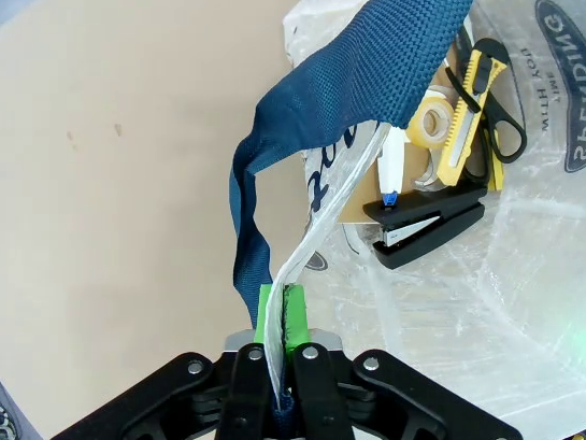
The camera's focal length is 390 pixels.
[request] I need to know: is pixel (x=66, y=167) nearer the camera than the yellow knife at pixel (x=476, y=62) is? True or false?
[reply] false
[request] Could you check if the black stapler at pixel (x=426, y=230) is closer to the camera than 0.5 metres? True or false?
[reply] true
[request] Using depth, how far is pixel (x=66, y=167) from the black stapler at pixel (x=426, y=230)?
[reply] 0.363 metres or so.
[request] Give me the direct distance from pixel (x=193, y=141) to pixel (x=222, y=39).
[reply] Roughly 0.101 metres.
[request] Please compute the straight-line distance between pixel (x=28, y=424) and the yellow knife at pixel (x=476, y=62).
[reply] Estimated: 2.343 metres.
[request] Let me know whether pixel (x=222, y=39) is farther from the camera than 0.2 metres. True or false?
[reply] true
